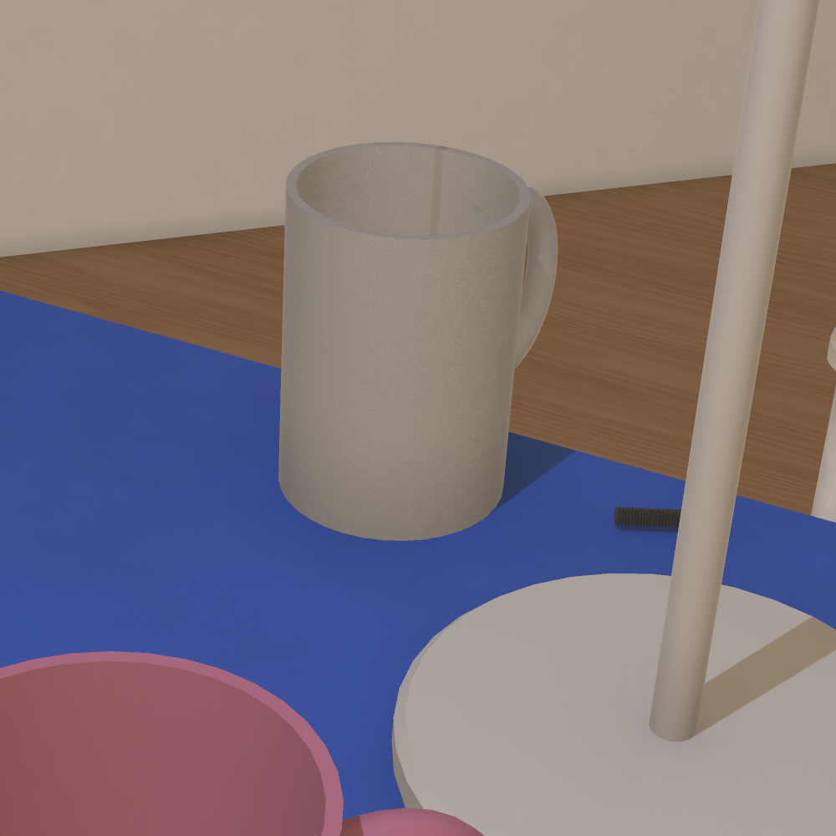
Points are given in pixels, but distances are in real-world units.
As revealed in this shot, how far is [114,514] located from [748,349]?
233 mm

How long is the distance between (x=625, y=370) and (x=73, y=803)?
7.548ft

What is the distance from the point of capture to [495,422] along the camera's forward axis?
573 millimetres

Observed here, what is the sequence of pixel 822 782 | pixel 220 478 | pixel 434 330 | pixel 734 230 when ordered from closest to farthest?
1. pixel 734 230
2. pixel 822 782
3. pixel 434 330
4. pixel 220 478

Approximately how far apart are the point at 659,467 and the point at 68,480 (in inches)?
73.54

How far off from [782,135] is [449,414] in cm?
18.3

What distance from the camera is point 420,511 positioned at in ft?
1.87

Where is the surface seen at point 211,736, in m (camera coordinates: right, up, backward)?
(-0.039, -0.060, -0.357)

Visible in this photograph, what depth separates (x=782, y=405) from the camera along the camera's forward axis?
8.453ft

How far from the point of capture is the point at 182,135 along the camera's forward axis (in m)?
2.85

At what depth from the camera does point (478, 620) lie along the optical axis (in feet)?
1.70

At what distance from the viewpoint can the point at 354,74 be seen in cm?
291.1

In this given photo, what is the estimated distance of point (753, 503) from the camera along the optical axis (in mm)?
605

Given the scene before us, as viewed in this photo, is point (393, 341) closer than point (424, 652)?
No

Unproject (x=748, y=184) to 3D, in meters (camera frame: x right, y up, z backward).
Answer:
(0.071, 0.050, -0.403)

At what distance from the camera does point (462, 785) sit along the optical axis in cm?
45.9

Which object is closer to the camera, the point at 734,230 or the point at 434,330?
the point at 734,230

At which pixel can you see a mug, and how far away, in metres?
(405, 333), 0.539 metres
